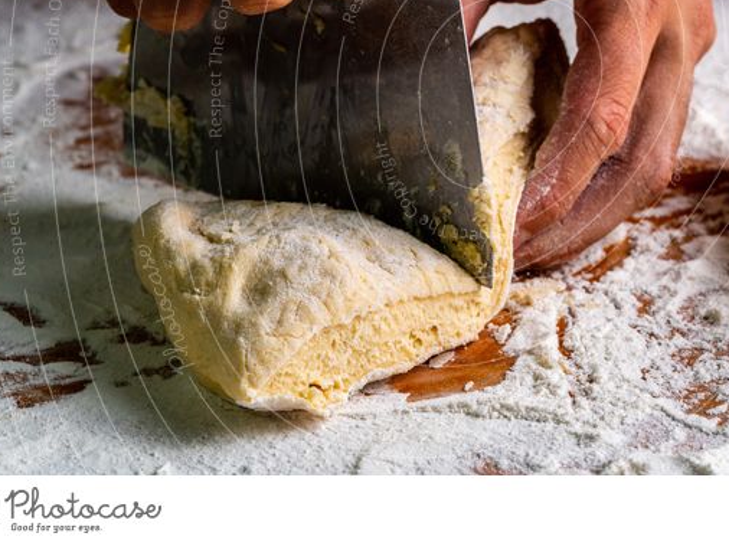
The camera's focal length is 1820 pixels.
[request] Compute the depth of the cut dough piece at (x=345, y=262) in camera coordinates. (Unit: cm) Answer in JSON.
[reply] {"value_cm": 56.6}
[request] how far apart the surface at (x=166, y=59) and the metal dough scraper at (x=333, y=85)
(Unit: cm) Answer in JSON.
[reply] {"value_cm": 7.7}
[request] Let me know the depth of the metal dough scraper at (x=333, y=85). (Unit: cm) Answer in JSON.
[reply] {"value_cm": 59.5}
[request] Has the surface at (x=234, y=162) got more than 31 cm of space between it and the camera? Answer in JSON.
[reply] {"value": true}
